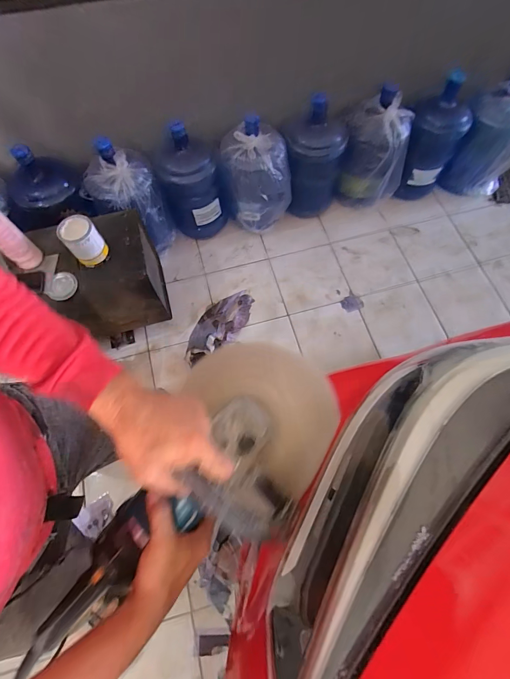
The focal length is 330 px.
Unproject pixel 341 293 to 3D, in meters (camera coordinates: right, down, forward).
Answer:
(0.377, -0.199, 1.443)

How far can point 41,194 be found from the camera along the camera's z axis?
1.18 m

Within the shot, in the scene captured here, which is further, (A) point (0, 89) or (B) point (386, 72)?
(B) point (386, 72)

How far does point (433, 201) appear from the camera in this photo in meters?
1.58

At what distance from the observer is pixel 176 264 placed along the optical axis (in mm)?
1488

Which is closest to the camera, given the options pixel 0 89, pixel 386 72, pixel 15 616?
pixel 15 616

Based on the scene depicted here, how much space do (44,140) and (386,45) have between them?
132.9cm

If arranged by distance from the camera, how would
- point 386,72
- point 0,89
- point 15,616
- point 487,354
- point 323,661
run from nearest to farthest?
point 323,661 → point 487,354 → point 15,616 → point 0,89 → point 386,72

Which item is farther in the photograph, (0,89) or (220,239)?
(220,239)

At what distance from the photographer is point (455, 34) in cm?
124.1

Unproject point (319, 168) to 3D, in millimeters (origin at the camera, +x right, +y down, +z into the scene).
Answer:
(258, -683, 1324)

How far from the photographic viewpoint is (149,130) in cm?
123.9

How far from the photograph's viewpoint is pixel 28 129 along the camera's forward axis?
1135 millimetres

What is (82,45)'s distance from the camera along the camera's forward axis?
103.6 cm

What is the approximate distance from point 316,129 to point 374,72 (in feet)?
1.43

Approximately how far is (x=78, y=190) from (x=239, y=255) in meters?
0.66

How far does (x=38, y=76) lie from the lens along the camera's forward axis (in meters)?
1.04

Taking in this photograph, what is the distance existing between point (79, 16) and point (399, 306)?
145.1 centimetres

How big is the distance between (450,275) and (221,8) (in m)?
1.29

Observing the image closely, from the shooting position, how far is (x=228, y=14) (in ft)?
3.49

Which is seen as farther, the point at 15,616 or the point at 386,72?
the point at 386,72

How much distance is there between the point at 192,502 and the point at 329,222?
1440 millimetres

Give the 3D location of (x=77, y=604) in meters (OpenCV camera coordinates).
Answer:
(-0.216, 0.322, 0.403)
